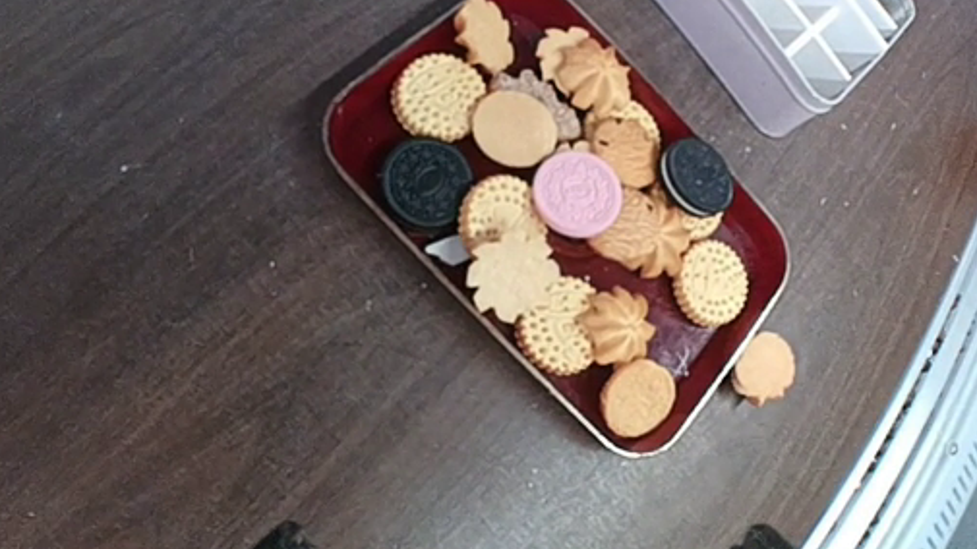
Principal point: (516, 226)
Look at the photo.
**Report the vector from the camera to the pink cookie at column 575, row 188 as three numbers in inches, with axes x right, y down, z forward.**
(1.1, -0.7, 12.6)

